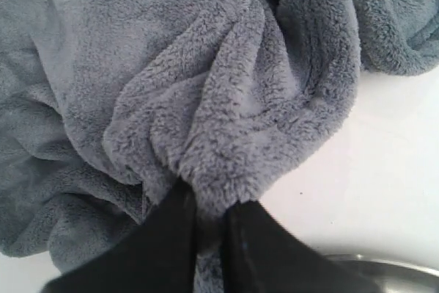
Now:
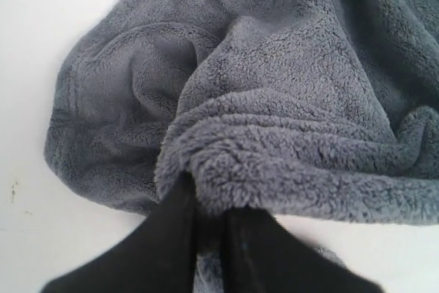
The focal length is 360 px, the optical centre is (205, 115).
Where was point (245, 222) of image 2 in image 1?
on the gripper
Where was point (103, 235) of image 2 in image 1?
out of view
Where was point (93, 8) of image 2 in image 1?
out of view
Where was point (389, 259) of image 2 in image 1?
hidden
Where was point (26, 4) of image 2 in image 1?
out of view
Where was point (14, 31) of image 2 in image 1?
out of view
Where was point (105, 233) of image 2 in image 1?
[0, 289]
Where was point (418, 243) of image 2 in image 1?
hidden
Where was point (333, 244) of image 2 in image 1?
hidden
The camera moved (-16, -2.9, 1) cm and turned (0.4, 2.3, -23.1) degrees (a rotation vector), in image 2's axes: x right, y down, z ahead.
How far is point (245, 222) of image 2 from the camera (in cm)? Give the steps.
Same point in image 1: it moves with the camera, so can't triangulate
Depth: about 8.3 cm
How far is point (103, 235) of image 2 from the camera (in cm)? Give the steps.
Same point in image 1: out of view, so can't triangulate
Depth: about 30.8 cm
